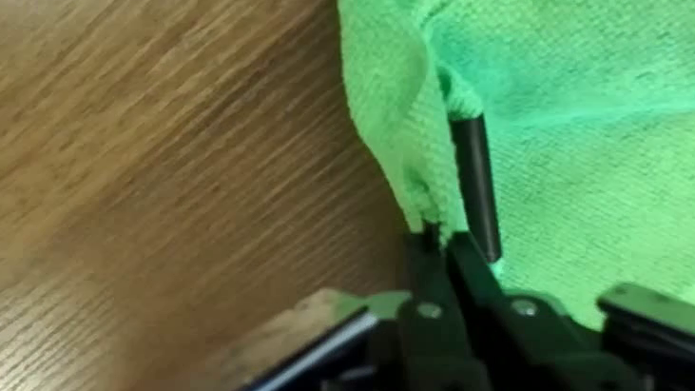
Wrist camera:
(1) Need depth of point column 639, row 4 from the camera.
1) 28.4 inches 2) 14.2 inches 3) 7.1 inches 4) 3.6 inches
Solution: 3) 7.1 inches
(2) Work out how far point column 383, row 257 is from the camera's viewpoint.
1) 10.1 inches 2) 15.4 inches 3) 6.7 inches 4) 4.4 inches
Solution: 1) 10.1 inches
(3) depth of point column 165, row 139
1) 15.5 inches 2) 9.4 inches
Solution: 2) 9.4 inches
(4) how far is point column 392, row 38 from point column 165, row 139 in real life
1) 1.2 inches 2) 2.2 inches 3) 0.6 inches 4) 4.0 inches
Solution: 4) 4.0 inches
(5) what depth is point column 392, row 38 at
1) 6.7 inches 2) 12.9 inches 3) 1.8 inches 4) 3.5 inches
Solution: 1) 6.7 inches
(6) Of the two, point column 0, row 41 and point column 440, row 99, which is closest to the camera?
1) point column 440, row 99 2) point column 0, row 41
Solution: 1) point column 440, row 99
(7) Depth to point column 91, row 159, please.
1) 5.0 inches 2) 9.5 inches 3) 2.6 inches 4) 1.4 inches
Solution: 2) 9.5 inches
